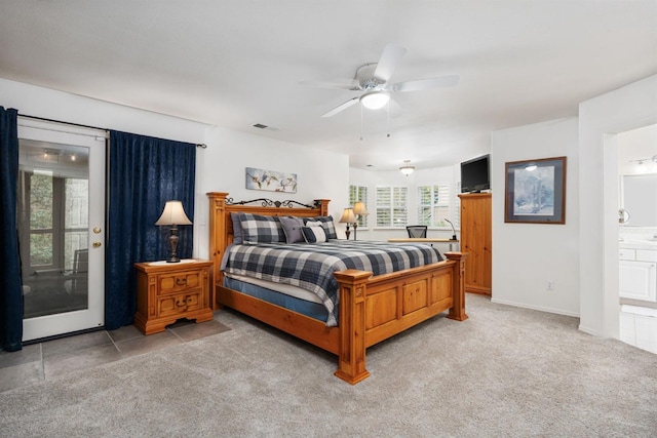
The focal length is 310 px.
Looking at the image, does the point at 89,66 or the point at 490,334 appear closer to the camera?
the point at 89,66

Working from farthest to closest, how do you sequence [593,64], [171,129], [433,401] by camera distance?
[171,129] > [593,64] > [433,401]

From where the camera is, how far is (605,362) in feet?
8.58

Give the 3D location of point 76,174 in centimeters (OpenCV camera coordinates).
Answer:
(-269, -47, 330)

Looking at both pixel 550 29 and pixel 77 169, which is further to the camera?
pixel 77 169

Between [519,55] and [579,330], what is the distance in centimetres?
293

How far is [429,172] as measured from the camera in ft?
26.0

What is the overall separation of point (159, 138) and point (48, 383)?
2.63 m

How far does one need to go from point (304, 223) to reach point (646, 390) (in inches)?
147

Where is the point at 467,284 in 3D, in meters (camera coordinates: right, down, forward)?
(2.33, 1.10, 5.19)

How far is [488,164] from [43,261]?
5911 mm

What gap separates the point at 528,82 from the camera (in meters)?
2.94

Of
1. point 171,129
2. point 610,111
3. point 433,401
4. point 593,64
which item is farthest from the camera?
point 171,129

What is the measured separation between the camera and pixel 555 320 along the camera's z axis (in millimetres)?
3713

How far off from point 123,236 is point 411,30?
3.48 meters

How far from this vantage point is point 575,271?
388 centimetres

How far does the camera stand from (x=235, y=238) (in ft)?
13.5

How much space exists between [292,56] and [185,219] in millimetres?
2172

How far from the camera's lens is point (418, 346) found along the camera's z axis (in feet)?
9.66

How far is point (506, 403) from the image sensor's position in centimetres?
202

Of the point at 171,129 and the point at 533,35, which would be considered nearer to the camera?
the point at 533,35

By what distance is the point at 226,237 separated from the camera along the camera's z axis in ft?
14.0

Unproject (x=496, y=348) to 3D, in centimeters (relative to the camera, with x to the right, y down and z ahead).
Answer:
(157, 121, 289)
